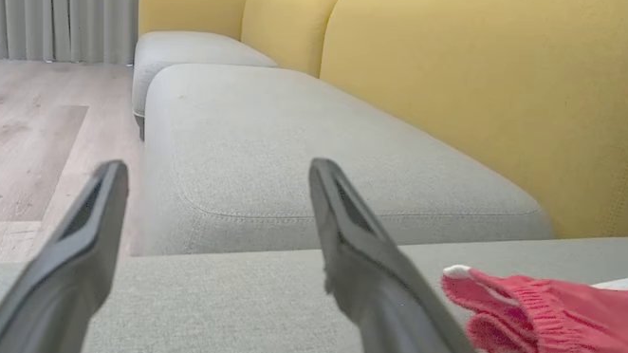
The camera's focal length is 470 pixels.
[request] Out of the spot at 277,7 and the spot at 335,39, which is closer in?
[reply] spot at 335,39
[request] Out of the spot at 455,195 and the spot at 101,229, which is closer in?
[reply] spot at 101,229
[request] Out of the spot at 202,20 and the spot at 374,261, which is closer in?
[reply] spot at 374,261
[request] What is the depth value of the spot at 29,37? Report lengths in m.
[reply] 2.97
